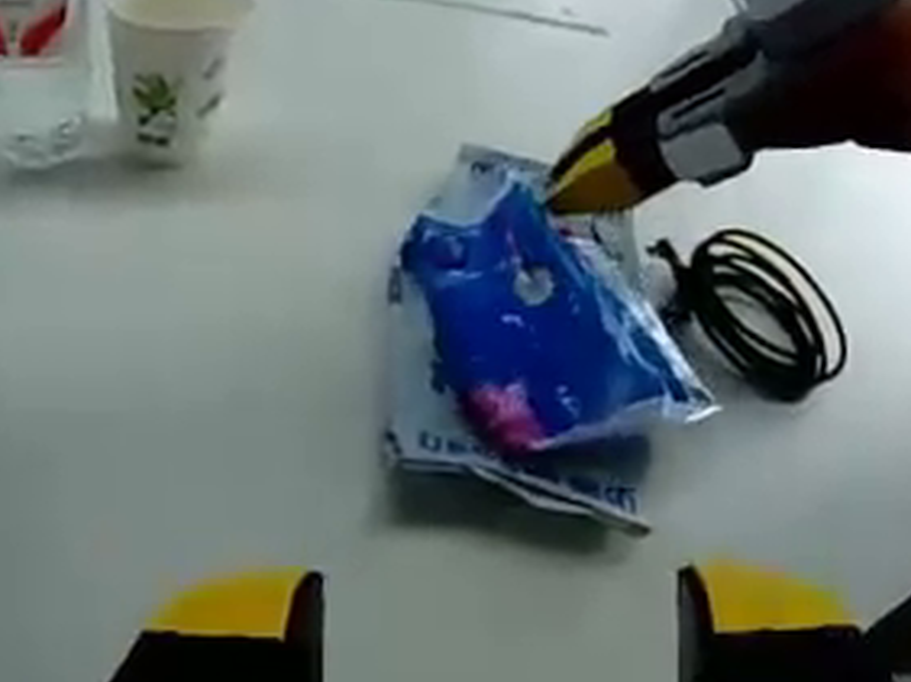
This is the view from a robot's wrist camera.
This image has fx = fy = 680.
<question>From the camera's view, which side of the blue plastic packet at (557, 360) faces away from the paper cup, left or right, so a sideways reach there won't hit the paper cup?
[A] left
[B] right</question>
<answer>[B] right</answer>
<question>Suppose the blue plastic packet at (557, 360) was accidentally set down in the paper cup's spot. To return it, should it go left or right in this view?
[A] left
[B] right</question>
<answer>[B] right</answer>
